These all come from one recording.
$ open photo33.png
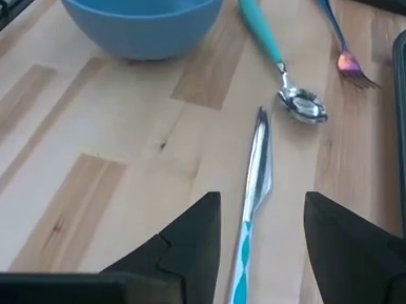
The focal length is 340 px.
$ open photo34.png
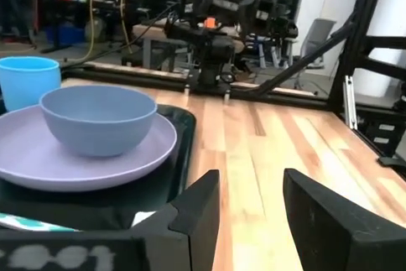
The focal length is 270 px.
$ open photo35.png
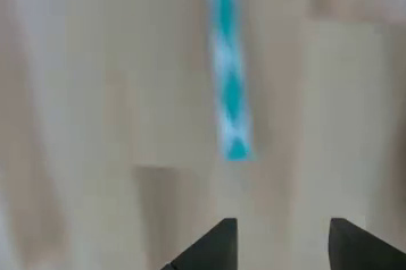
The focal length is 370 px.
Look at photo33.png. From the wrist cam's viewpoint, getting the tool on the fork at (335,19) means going up.
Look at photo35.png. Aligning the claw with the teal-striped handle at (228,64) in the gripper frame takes 2 centimetres left and 4 centimetres up.
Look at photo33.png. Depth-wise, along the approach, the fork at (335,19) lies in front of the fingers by 30 centimetres.
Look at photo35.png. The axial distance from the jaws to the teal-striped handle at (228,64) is 8 centimetres.
